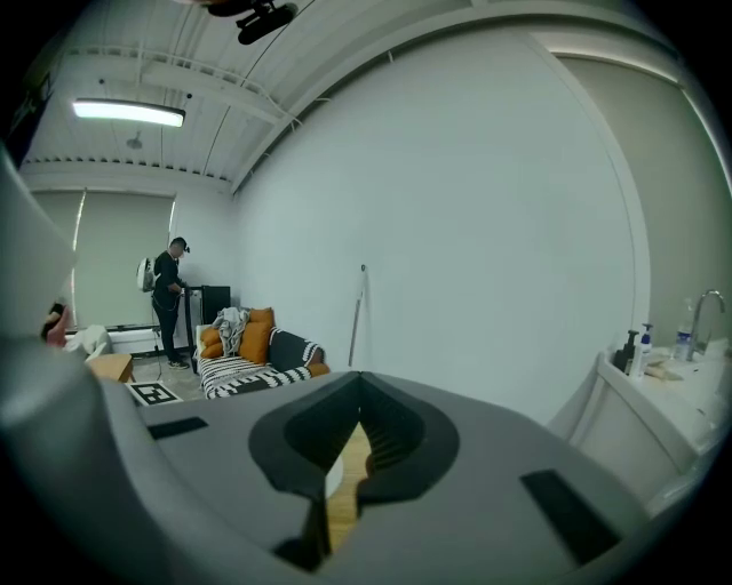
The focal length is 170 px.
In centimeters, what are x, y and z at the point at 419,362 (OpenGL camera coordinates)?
(22.3, -30.4, -68.3)

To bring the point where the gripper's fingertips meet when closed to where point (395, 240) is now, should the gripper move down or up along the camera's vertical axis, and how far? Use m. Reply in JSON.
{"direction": "up", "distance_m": 0.273}

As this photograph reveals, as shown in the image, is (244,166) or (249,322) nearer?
(249,322)

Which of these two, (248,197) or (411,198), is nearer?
(411,198)

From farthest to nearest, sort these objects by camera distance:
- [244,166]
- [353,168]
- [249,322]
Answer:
[244,166] → [249,322] → [353,168]

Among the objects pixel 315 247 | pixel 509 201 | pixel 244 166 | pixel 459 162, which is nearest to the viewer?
pixel 509 201

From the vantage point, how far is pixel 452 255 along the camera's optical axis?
0.597 m

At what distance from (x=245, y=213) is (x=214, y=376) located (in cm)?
210.7

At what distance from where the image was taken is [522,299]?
45.8 centimetres

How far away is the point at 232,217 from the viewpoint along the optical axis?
7.688ft

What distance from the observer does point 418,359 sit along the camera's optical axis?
0.686 metres

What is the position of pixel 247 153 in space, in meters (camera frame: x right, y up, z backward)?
(-1.560, 1.810, -1.658)

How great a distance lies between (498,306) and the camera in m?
0.506

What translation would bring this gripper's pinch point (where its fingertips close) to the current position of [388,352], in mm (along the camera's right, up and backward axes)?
(109, -233, -665)

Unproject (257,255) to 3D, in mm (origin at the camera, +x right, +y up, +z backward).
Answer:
(-1157, 380, -1663)

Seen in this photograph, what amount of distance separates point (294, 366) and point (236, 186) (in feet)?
9.567

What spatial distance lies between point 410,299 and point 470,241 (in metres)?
0.325

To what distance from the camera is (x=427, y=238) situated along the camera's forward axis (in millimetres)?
651

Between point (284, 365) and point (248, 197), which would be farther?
point (248, 197)

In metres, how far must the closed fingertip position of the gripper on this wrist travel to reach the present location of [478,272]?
0.604

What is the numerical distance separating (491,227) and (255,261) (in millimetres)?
2046

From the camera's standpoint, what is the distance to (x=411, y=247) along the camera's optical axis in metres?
0.693

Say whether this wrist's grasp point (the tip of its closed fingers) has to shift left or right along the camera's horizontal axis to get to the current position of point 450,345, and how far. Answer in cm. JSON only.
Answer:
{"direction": "right", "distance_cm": 32.7}

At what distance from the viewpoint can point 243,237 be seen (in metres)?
2.027

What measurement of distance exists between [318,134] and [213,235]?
7.583 feet

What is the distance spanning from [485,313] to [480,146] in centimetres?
64.7

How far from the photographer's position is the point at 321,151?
102.7 centimetres
